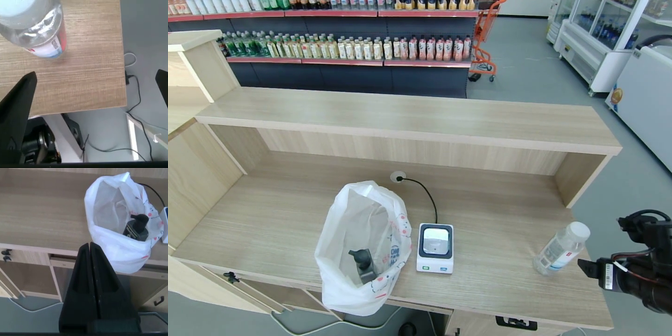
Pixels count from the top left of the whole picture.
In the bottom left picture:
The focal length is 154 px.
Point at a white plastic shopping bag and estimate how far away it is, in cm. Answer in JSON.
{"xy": [112, 248], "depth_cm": 42.1}
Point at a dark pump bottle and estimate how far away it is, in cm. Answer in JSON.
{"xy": [137, 226], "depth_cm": 41.1}
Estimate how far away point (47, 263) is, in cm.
61.3
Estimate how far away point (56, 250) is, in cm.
50.1
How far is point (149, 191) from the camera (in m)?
0.668
